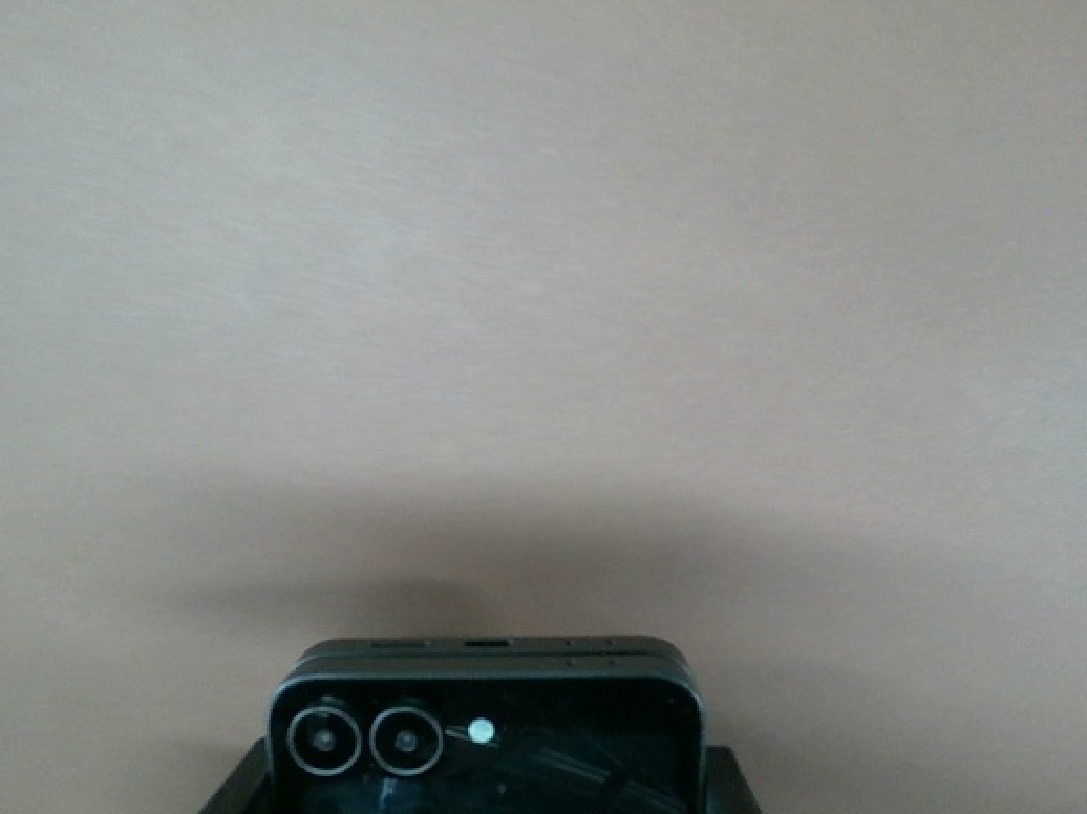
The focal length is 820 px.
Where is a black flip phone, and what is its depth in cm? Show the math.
Position in the image: (489, 798)
Opposite edges: (275, 799), (699, 799)
Size in pixels = 699 - 275 = 424 px
True size ~ 6.8 cm
Distance = focal length * true size / size in pixels = 820 * 6.8 / 424 = 13.2 cm
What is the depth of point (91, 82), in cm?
16.5
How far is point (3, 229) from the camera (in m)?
0.17
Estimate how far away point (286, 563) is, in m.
0.18
